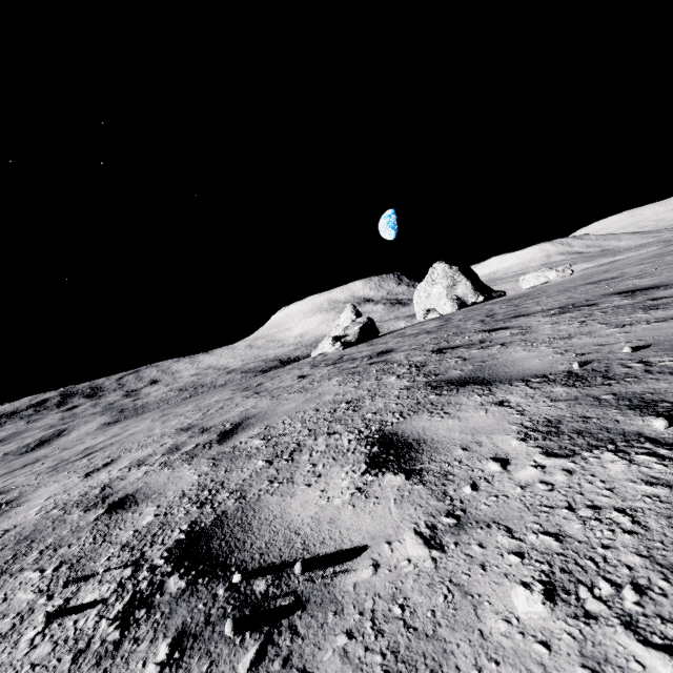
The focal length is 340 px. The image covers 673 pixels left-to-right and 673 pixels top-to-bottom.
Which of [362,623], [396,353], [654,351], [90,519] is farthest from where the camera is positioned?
[396,353]

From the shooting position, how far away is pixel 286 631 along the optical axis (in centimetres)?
96

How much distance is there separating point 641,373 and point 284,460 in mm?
2185

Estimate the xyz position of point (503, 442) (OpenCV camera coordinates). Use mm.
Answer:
(796, 505, 1607)

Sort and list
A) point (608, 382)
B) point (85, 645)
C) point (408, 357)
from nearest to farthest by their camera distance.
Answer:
1. point (85, 645)
2. point (608, 382)
3. point (408, 357)

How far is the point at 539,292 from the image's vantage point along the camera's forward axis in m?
10.9

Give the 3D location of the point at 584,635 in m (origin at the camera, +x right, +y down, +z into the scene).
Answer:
(0.53, 0.64, 0.72)

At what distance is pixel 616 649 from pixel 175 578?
144cm

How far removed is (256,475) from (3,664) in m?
1.22

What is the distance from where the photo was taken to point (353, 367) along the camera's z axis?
20.1ft

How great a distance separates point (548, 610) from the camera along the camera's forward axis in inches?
31.1

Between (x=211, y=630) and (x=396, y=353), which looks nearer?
(x=211, y=630)

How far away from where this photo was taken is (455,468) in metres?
1.52

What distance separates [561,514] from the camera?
3.47 feet

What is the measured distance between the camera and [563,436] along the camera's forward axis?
1.49 metres

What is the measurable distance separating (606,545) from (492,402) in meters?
1.26

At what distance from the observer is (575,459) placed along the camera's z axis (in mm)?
1307

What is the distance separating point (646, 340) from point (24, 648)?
371 cm

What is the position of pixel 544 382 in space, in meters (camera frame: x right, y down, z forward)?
(1.35, 0.30, 2.18)

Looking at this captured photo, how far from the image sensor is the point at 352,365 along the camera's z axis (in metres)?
6.56

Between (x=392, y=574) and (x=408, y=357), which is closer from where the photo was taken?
(x=392, y=574)

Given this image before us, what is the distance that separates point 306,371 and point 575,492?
785cm

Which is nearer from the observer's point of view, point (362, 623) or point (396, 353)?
point (362, 623)
